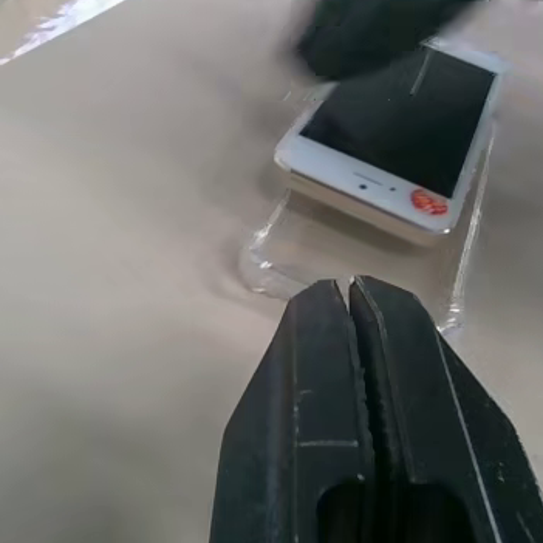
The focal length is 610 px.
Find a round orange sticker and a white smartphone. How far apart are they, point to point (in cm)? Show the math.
Round orange sticker: pixel (423, 200), depth ~ 18.2 cm
White smartphone: pixel (389, 143), depth ~ 19.6 cm
Difference across the image ~ 2.2 cm
Depth difference = 19.6 - 18.2 = 1.4 cm
Total distance = sqrt(difference across the image**2 + depth difference**2) = sqrt(2.2**2 + 1.4**2) = 2.6 cm
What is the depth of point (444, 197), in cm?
18.5
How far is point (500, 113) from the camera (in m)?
0.257
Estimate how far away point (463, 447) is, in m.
0.061
